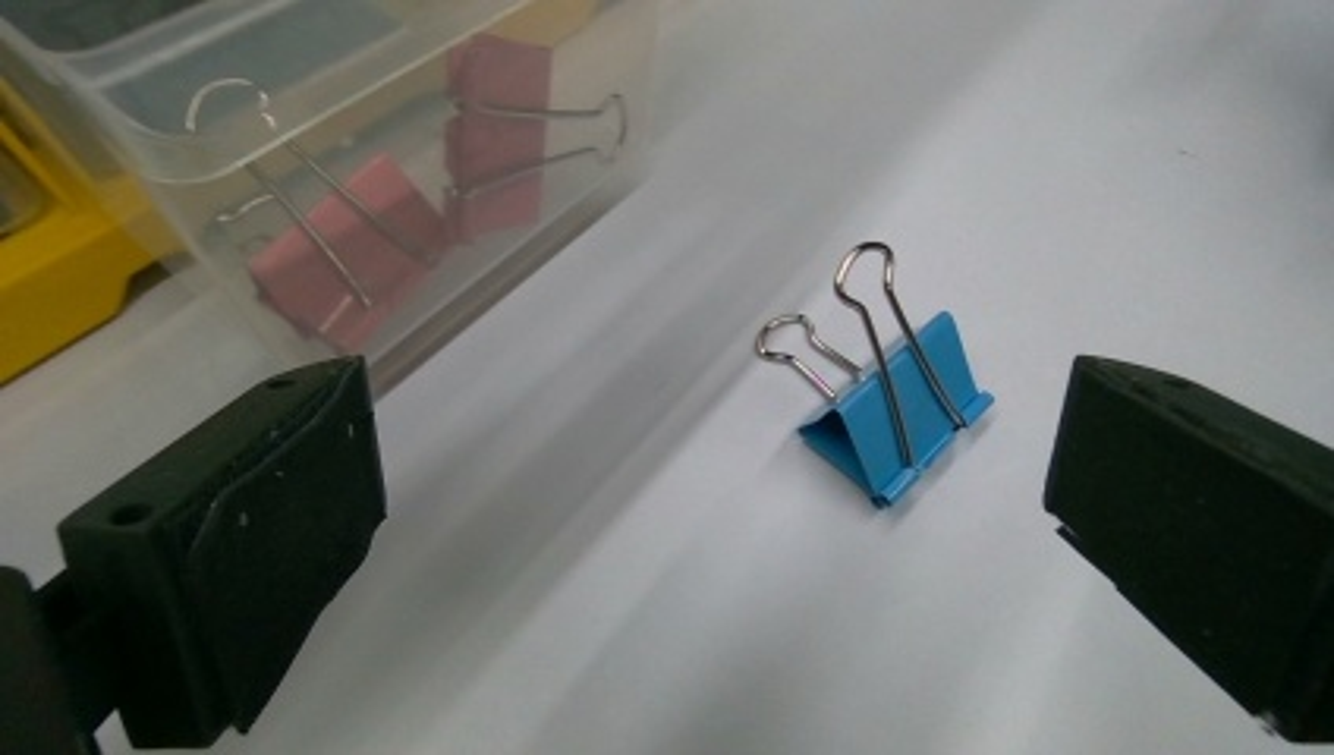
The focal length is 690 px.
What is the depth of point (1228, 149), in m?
0.234
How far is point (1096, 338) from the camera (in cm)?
18.7
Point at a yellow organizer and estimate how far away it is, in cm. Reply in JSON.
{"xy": [77, 215], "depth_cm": 17.1}
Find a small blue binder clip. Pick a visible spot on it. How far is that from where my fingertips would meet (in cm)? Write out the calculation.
Where the fingertips would meet: at (728, 389), depth ≈ 11.2 cm
Small blue binder clip: at (882, 432), depth ≈ 15.2 cm
Forward = object depth − fingertip depth = 15.2 − 11.2 = 4.0 cm
Right of the fingertips ≈ 3.8 cm
Down from the fingertips ≈ 1.0 cm
Distance = √(forward² + right² + down²) = √(4.0² + 3.8² + 1.0²) = 5.6 cm
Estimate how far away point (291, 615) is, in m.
0.071
